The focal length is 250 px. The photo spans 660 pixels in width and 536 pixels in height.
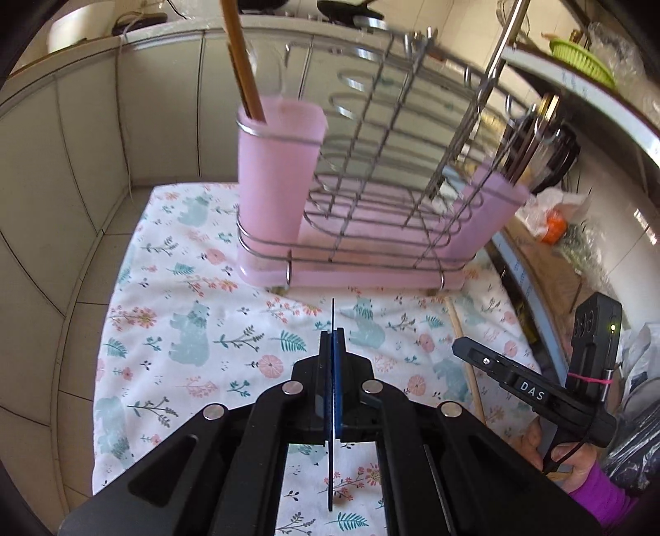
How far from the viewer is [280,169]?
0.496 feet

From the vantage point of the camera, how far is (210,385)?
0.576 ft

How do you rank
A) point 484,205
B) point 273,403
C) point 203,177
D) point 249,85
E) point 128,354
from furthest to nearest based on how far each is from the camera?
point 203,177, point 484,205, point 128,354, point 249,85, point 273,403

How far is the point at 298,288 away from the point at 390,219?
138 mm

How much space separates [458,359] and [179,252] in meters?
0.326

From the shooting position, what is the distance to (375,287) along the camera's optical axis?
0.282 m

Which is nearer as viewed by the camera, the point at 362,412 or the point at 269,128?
the point at 362,412

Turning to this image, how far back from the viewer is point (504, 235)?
0.427 metres

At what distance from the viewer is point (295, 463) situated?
0.505 feet

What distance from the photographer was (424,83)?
752 mm

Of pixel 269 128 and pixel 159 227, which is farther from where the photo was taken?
pixel 159 227

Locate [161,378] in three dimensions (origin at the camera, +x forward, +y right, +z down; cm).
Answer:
(16.3, -14.1, 8.8)

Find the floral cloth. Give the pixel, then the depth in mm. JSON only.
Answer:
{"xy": [186, 313], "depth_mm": 209}

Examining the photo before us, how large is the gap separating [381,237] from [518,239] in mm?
351

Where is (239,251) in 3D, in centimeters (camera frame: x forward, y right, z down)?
(22.8, -8.5, -2.0)

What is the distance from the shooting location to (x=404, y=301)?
0.274 metres

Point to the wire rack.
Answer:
[371, 173]

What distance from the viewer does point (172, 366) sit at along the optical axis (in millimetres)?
173

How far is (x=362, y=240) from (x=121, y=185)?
1134 millimetres
